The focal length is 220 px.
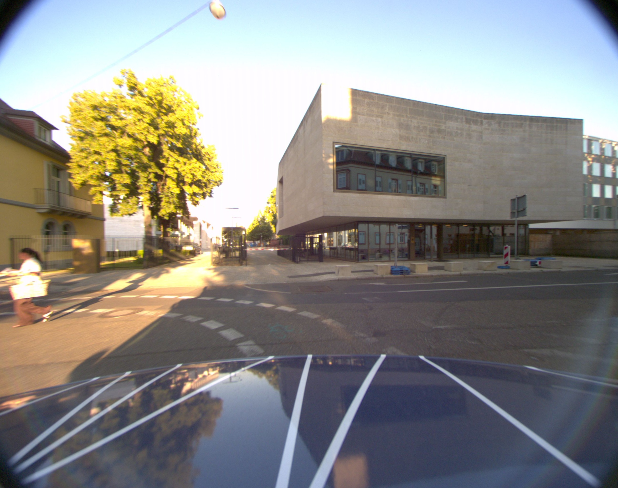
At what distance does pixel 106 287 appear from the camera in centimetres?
945

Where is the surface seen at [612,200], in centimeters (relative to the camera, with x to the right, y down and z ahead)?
(4687, -718, 3370)

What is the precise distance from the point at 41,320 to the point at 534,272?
61.2 feet

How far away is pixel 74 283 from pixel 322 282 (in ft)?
38.1

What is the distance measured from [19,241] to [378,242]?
3381 cm

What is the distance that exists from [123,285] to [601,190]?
2297 inches

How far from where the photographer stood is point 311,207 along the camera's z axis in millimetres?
14037

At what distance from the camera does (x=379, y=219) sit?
43.0 feet

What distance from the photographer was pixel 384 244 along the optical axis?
33.7 m

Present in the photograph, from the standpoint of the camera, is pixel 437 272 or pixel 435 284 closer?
pixel 435 284

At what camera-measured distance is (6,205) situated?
38.3 ft

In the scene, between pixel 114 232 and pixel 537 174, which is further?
pixel 114 232

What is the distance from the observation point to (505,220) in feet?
50.8

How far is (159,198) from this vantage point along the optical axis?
18.9 meters

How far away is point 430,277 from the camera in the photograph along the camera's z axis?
416 inches

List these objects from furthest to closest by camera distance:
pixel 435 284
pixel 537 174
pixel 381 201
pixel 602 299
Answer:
pixel 537 174 → pixel 381 201 → pixel 435 284 → pixel 602 299

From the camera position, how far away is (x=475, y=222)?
16.3m

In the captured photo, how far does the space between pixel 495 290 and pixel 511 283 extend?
194cm

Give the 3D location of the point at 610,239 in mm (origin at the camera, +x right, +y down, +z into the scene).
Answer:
(23632, -582, 17046)

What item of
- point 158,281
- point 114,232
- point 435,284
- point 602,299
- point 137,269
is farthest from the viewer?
point 114,232

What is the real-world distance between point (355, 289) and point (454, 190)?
11403 mm

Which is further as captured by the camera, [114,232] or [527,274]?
[114,232]

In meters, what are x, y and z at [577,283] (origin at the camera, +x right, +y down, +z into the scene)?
(10.81, 1.50, 8.80)
